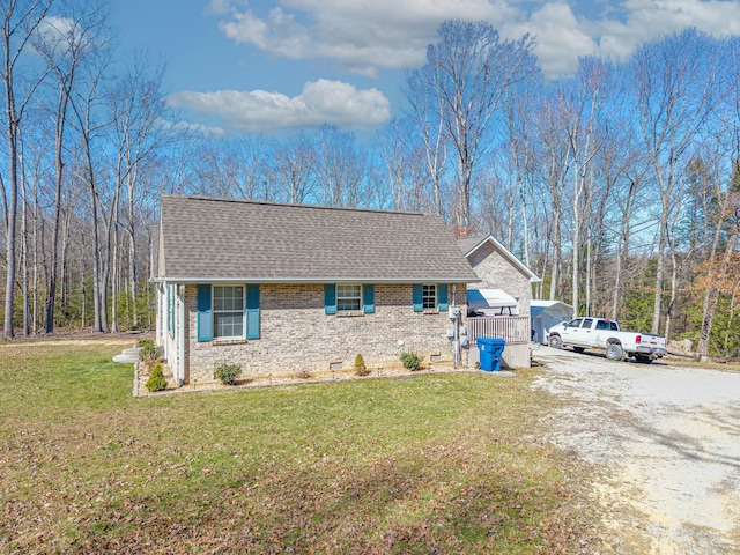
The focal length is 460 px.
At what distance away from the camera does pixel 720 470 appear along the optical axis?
25.1 feet

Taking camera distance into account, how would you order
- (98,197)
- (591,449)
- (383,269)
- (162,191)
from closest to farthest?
(591,449) → (383,269) → (98,197) → (162,191)

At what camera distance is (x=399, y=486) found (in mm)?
6703

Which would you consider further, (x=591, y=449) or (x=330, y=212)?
(x=330, y=212)

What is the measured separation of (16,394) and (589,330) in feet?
73.9

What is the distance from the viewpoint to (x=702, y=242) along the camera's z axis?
104 feet

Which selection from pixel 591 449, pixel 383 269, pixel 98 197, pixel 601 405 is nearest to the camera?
pixel 591 449

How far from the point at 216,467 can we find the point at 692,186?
118 feet

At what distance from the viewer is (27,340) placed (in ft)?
76.9

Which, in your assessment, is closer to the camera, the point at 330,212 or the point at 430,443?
the point at 430,443

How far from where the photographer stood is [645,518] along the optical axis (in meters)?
5.95

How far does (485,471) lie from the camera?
7.32 m

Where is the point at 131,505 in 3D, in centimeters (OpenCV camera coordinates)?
(-315, 302, 604)

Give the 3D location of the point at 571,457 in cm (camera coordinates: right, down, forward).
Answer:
(357, 318, 808)

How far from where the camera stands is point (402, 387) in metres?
13.0

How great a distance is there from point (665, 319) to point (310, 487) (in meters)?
36.3

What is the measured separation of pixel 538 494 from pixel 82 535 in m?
5.89

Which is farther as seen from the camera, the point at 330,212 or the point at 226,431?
the point at 330,212

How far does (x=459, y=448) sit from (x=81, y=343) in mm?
20831

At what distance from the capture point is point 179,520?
5.66m

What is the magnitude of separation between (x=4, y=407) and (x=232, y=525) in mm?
8360

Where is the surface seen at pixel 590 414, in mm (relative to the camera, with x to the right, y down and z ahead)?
(5300, 3297, 11000)

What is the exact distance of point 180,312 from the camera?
12844 mm
